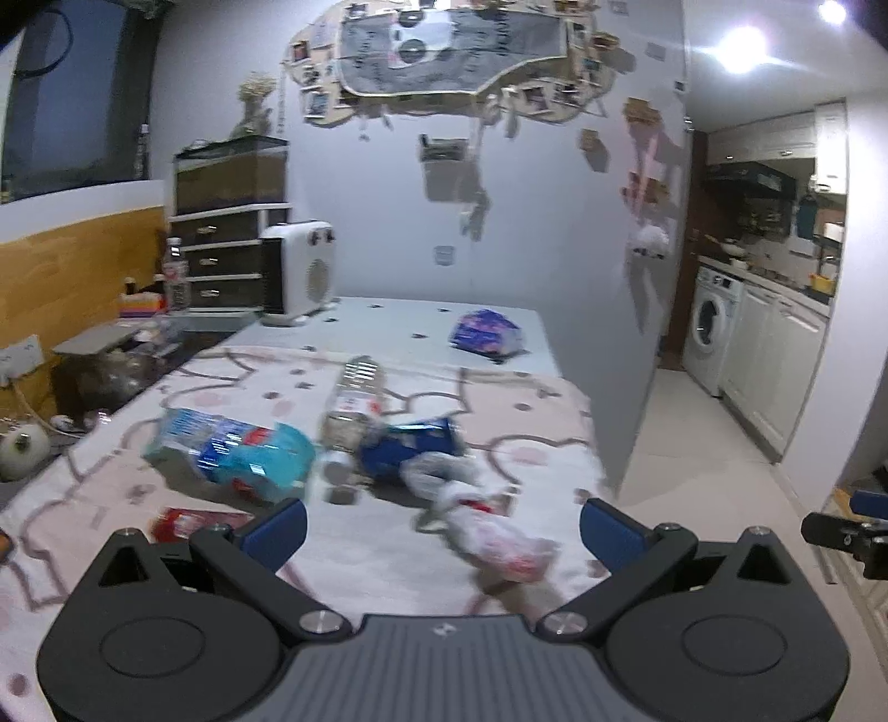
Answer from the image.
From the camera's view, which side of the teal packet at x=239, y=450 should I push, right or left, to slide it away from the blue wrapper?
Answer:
right
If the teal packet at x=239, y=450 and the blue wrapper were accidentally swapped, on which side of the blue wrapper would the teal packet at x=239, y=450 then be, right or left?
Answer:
right
